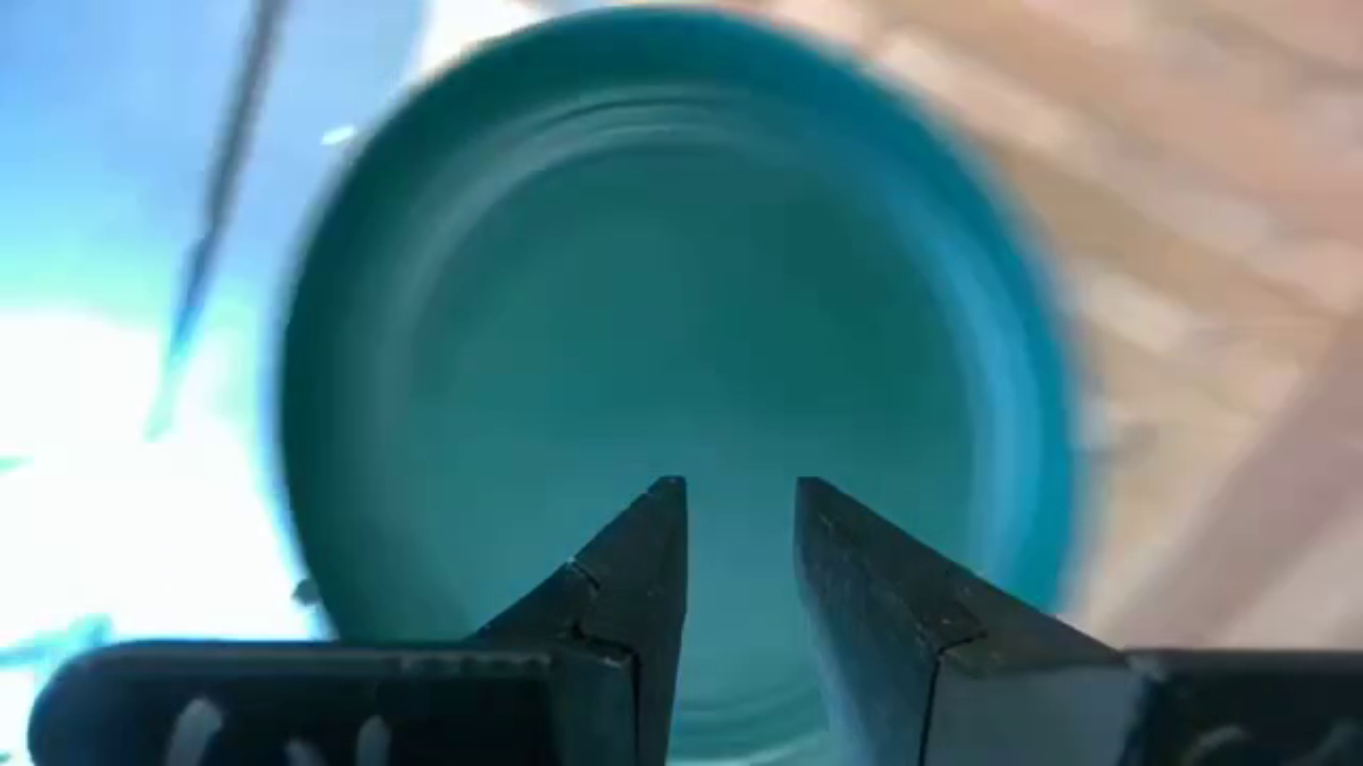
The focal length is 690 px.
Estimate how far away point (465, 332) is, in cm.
19.5
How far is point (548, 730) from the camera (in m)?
0.036
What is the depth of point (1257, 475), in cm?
30.4
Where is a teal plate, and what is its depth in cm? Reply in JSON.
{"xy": [627, 358], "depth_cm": 19.7}
